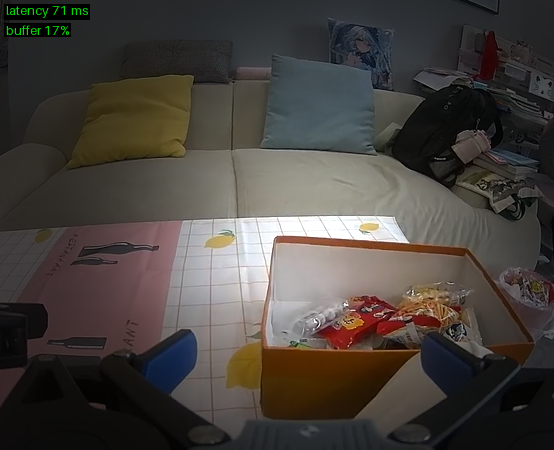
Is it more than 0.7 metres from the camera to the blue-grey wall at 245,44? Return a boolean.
True
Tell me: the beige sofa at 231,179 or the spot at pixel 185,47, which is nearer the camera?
Looking at the beige sofa at 231,179 and the spot at pixel 185,47, what sits nearer the lens is the beige sofa at 231,179.
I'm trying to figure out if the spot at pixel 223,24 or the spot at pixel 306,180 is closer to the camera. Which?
Between the spot at pixel 223,24 and the spot at pixel 306,180, the one that comes first in depth is the spot at pixel 306,180.
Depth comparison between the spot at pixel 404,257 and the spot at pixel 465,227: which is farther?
Of the spot at pixel 404,257 and the spot at pixel 465,227, the camera is farther from the spot at pixel 465,227.
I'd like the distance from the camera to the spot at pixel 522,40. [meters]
The distance from the camera to the spot at pixel 522,40 is 1.43 metres.
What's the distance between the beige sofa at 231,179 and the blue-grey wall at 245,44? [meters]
The beige sofa at 231,179 and the blue-grey wall at 245,44 sit about 0.83 metres from each other.
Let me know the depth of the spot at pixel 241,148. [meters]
In camera coordinates, the spot at pixel 241,148 has a depth of 1.33 metres.
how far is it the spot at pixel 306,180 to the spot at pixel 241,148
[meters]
The spot at pixel 241,148 lies at a distance from the spot at pixel 306,180 of about 0.43 metres.
